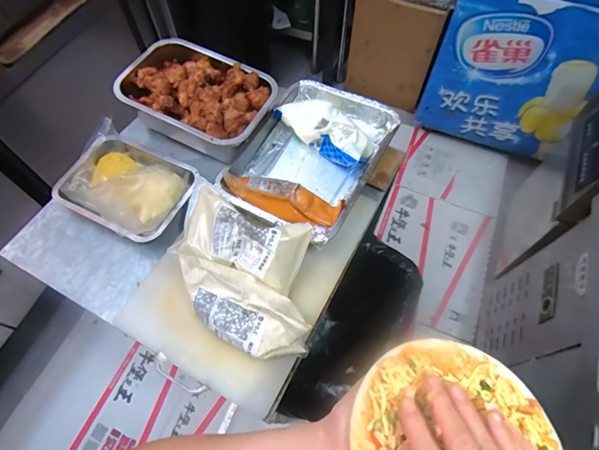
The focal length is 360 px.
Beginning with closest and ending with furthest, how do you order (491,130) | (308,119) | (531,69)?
(308,119), (531,69), (491,130)

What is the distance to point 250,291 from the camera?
570mm

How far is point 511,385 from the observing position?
0.300 m

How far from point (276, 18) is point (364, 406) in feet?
5.591

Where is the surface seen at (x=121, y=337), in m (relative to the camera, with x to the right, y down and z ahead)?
(-0.661, 0.417, 1.340)

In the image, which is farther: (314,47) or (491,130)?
(314,47)

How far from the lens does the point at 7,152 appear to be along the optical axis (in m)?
1.006

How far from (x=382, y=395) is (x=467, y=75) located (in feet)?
4.505

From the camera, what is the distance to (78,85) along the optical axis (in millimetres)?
1155

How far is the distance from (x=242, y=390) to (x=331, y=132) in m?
0.479

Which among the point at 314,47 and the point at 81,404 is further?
the point at 314,47

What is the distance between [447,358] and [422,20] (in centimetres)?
143.6

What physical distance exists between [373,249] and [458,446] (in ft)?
2.242

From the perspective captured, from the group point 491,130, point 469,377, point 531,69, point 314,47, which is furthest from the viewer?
point 314,47

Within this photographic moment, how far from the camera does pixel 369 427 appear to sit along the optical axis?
28.2 cm

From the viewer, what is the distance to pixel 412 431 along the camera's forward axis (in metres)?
0.259

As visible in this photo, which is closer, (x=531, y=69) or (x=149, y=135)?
(x=149, y=135)

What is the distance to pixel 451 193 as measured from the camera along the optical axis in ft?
5.159

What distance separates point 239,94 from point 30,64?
612 mm

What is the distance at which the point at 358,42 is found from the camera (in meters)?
1.572

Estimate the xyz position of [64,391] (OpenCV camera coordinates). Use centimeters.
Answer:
(-80.8, 57.3, 124.7)

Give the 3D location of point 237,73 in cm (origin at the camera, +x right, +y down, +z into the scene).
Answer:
(-12.6, -30.8, 73.7)

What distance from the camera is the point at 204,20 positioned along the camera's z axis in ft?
4.581
